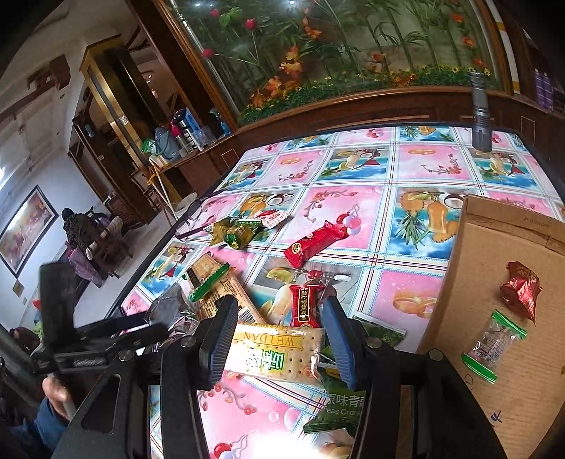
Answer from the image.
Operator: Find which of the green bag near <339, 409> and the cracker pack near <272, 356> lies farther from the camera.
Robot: cracker pack
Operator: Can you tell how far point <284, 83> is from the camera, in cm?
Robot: 100.7
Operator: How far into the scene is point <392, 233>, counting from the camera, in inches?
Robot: 8.7
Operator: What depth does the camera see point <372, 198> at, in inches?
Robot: 10.9
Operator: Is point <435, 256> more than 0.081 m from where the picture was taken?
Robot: Yep.
